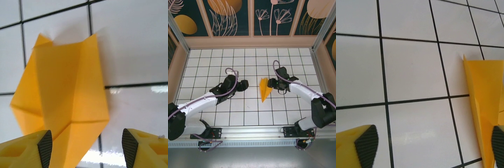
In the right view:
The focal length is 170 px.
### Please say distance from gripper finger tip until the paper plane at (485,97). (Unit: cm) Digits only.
18

